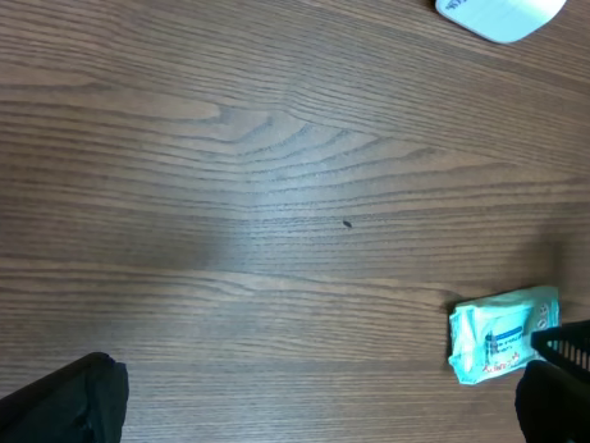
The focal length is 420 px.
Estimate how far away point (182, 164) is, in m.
0.299
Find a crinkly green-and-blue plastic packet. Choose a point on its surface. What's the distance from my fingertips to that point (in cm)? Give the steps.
Where the fingertips would meet: at (313, 378), depth ≈ 9.5 cm
Crinkly green-and-blue plastic packet: at (497, 320), depth ≈ 38.5 cm
Forward = object depth - fingertip depth = 38.5 - 9.5 = 29.0 cm
Right of the fingertips ≈ 16.8 cm
Down from the fingertips ≈ 4.9 cm
Total distance = √(forward² + right² + down²) = √(29.0² + 16.8² + 4.9²) = 33.9 cm
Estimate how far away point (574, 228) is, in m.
0.428
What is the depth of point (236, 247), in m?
0.318
